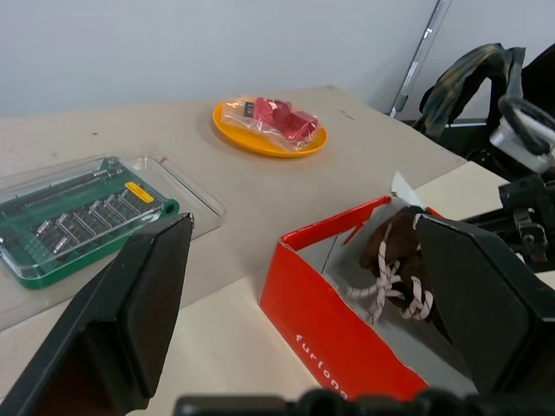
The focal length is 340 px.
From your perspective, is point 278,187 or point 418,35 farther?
point 418,35

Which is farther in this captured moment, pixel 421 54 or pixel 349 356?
pixel 421 54

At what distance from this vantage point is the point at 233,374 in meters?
0.261

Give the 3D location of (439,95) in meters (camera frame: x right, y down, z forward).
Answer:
(0.553, -0.384, 1.152)

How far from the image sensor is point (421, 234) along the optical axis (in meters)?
0.104

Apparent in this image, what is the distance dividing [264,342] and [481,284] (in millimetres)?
242

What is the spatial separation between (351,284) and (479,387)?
26.4cm

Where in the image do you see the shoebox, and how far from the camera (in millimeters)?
[339, 346], 239 millimeters

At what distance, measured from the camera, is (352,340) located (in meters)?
0.227

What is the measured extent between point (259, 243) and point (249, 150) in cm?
19.6

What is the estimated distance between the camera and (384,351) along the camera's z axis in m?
0.209

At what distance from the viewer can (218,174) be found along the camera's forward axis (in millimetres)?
455

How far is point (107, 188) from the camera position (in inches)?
13.98

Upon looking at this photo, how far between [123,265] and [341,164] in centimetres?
51.5

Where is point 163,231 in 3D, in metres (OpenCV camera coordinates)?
(-0.027, 0.006, 0.082)

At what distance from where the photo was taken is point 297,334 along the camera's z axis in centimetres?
27.6

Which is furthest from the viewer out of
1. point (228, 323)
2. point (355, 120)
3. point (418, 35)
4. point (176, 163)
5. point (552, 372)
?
point (418, 35)

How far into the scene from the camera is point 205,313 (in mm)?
297
